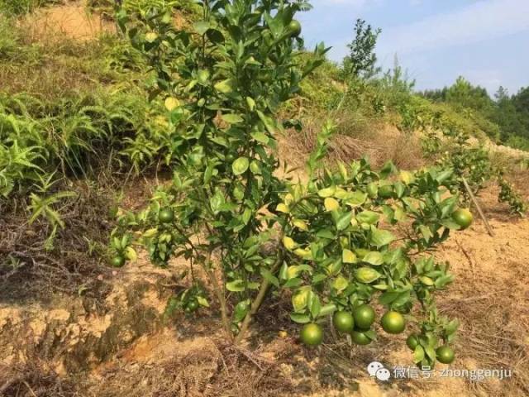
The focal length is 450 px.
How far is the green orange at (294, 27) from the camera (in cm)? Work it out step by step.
Opposite edges: (295, 19), (295, 36)
Real span ≈ 6.1 cm
Apparent span = 36 - 19 = 17 px
Depth = focal length * real span / apparent span = 450 * 6.1 / 17 = 161.5 cm
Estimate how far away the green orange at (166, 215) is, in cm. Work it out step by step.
Opposite edges: (158, 216), (174, 216)
Real span ≈ 7.4 cm
Apparent span = 174 - 158 = 16 px
Depth = focal length * real span / apparent span = 450 * 7.4 / 16 = 208.1 cm
